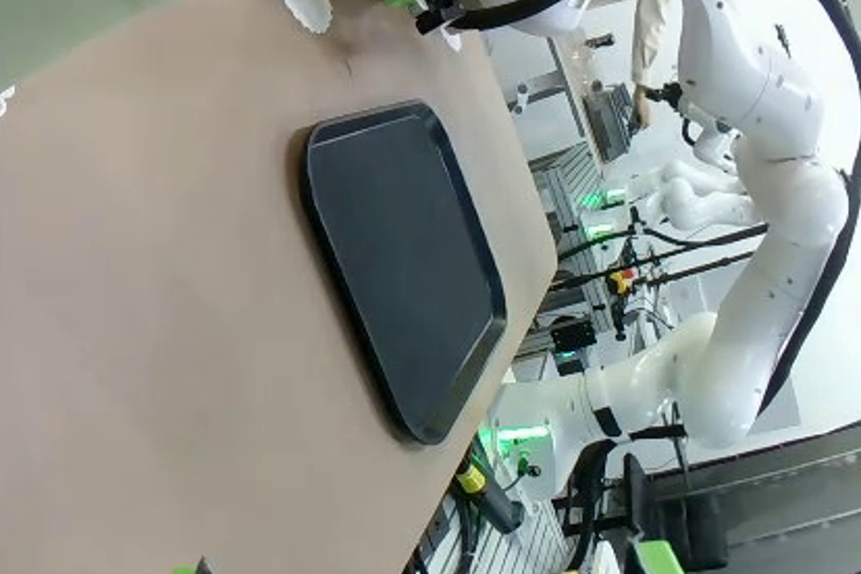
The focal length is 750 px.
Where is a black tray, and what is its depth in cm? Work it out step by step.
Location: (385, 196)
Endpoints: (355, 115), (463, 403)
Size in the image = √((463 - 355)² + (403 - 115)²) = 308 px
Physical size ≈ 28.6 cm
Depth = focal length · physical size / size in the image = 750 · 28.6 / 308 = 69.6 cm
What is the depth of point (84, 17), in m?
0.216
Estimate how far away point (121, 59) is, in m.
0.385
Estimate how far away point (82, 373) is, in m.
0.301
